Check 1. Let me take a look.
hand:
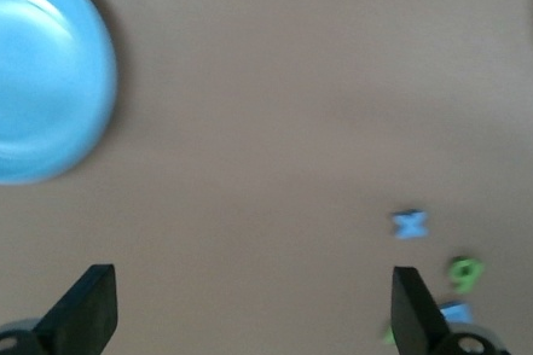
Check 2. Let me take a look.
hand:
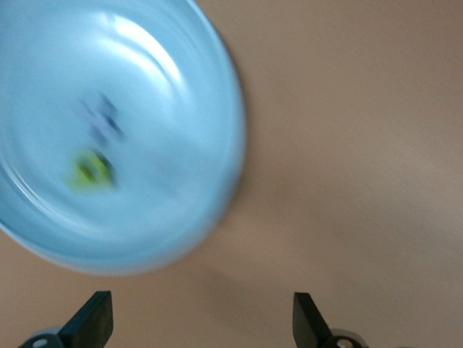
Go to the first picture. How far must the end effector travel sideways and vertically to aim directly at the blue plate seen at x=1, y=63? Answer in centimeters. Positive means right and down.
(-23.6, -8.7)
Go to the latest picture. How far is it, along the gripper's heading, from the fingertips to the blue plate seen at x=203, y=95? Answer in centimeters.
3.9
